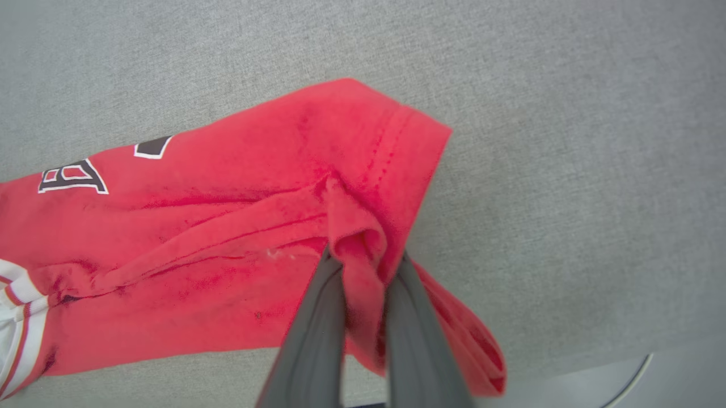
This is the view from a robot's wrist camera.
pixel (513,177) z-depth:
156 millimeters
range to pixel (655,74):
147 millimeters
pixel (655,74) to pixel (117,71) straight line:
363 millimeters
closest to lens, pixel (85,250) or pixel (248,237):
Pixel (248,237)
pixel (85,250) ↔ pixel (108,322) distance:
53 millimeters
